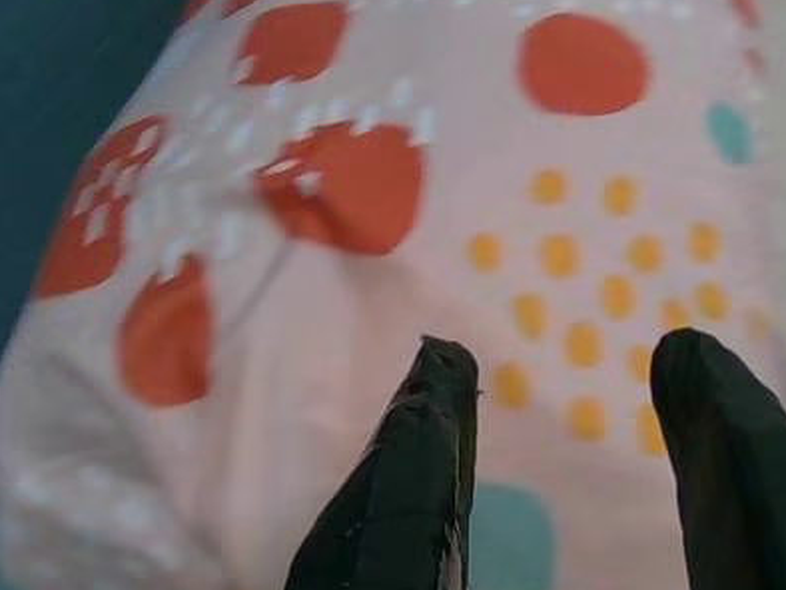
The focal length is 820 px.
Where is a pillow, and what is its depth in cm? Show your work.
Pixel: (447, 100)
Opposite edges: (34, 289), (769, 289)
Size in pixels = 769 - 34 = 735 px
True size: about 28.9 cm
Distance = focal length * true size / size in pixels = 820 * 28.9 / 735 = 32.2 cm
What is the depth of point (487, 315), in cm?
27.3
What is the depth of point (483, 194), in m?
0.29
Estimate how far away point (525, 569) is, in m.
0.28
